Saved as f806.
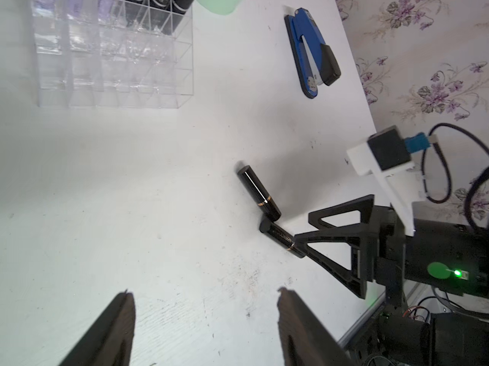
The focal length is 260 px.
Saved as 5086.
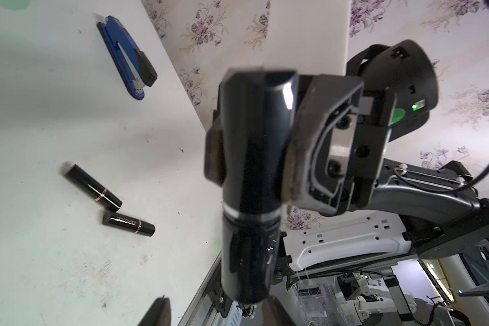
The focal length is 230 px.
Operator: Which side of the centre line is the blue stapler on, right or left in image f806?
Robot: Right
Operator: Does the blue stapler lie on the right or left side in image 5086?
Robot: Left
